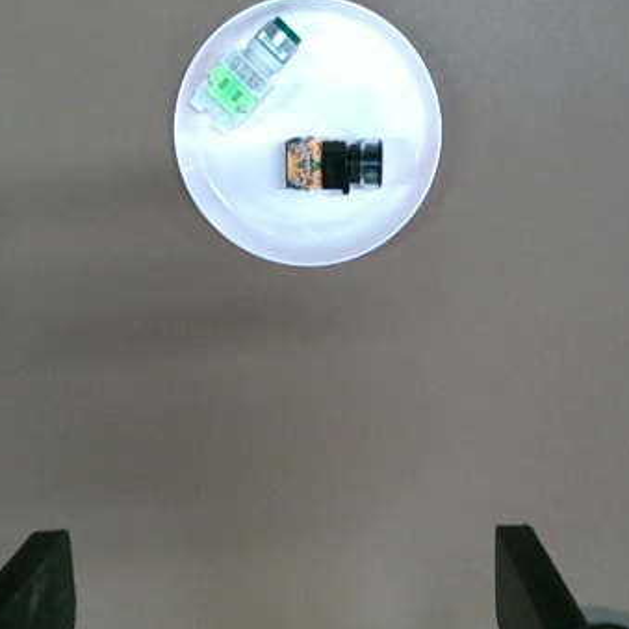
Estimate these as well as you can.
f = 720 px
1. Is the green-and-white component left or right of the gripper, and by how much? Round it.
Left 2 in
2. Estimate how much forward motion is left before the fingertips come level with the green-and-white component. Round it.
About 13 in
